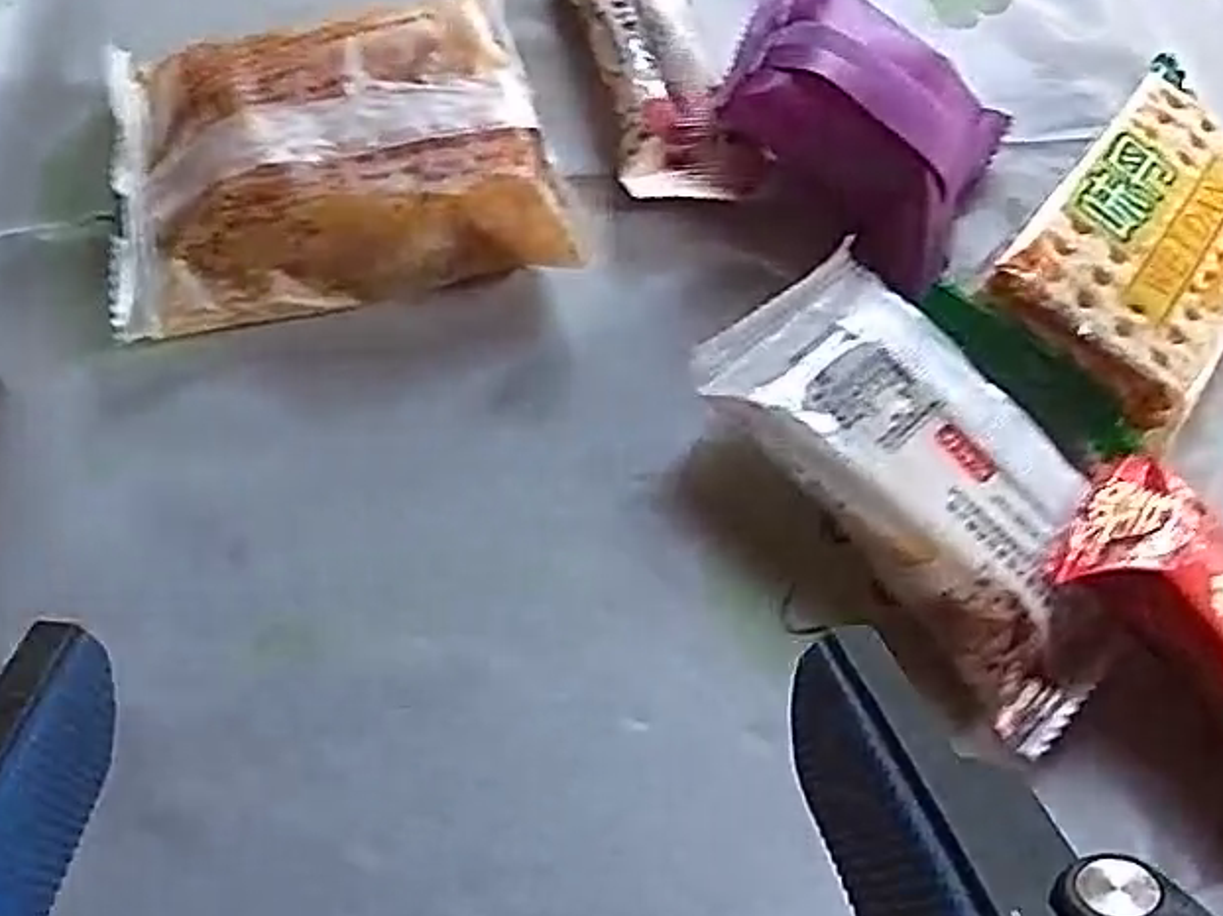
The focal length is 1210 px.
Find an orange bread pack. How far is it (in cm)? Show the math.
Location: (343, 166)
Opposite edges: (127, 203), (538, 126)
Span in pixels = sqrt((538 - 127)^2 + (203 - 126)^2) = 418 px
Physical span ≈ 8.0 cm
Depth = focal length * physical span / span in pixels = 1210 * 8.0 / 418 = 23.2 cm
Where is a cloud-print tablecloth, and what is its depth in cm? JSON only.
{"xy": [461, 913], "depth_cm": 16.5}
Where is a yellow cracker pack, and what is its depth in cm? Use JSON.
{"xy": [1149, 244], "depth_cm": 21.9}
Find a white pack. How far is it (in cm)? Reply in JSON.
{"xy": [913, 480], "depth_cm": 19.2}
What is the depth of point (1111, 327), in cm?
20.9
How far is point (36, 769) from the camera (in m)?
0.094
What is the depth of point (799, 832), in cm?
17.2
